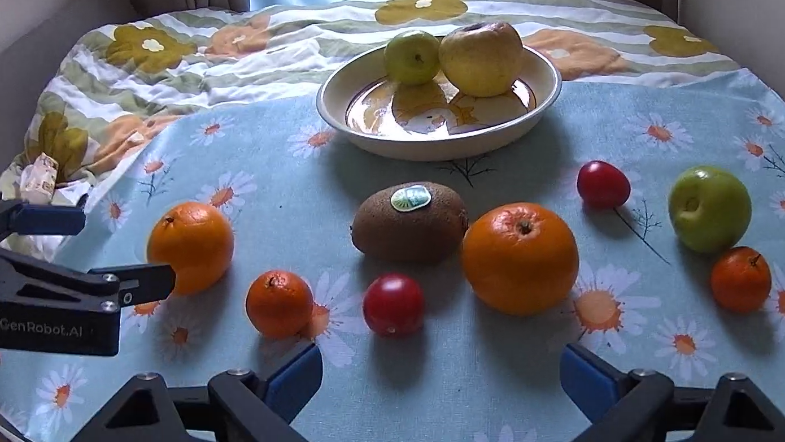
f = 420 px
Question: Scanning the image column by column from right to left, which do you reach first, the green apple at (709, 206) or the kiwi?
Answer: the green apple

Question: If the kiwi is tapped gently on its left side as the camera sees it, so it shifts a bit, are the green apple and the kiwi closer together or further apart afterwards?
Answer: closer together

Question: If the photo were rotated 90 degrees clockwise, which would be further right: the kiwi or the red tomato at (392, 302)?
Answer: the kiwi

